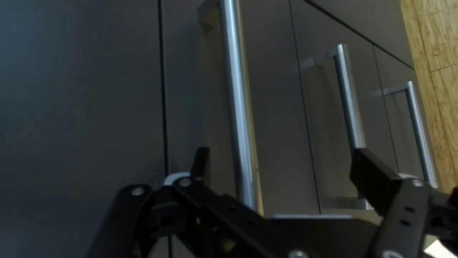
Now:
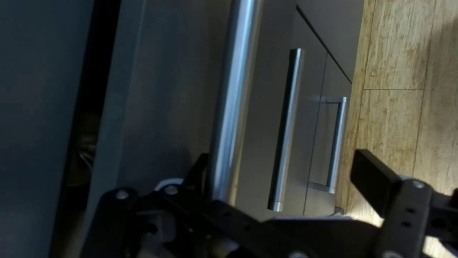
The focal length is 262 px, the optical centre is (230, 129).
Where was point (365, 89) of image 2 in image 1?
[433, 70]
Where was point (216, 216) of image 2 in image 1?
on the gripper
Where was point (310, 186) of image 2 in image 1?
hidden
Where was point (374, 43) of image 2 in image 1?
[424, 22]
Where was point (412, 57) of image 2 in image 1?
out of view
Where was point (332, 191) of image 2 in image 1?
[434, 186]
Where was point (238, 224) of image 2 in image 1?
on the gripper
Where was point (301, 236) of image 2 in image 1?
on the gripper
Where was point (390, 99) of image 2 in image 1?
out of view
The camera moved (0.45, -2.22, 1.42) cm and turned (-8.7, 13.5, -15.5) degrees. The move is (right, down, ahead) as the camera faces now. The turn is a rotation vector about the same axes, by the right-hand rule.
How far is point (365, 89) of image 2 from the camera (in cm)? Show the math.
In image 1: (433, 70)
Lens distortion: small
Corrected for the turn = (433, 70) rotated by (8.7, -13.5, 15.5) degrees = (365, 82)
Shift in y = 82 − 89 = -7 px, too small to triangulate
Estimated depth ≈ 74.6 cm
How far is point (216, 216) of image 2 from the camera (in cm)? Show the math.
In image 1: it moves with the camera, so can't triangulate
Estimated depth ≈ 8.8 cm
